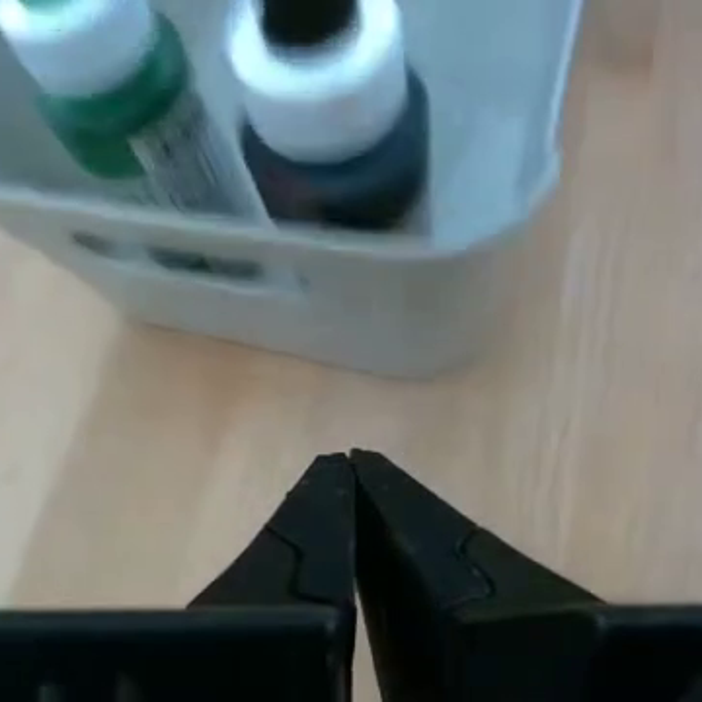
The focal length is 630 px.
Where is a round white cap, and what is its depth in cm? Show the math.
Position in the image: (80, 39)
Endpoints: (12, 48), (151, 48)
Apparent span = 151 - 12 = 139 px
True span ~ 2.5 cm
Depth = focal length * true span / apparent span = 630 * 2.5 / 139 = 11.3 cm
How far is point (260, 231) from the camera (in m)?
0.106
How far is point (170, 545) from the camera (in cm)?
17.2
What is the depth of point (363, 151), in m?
0.104
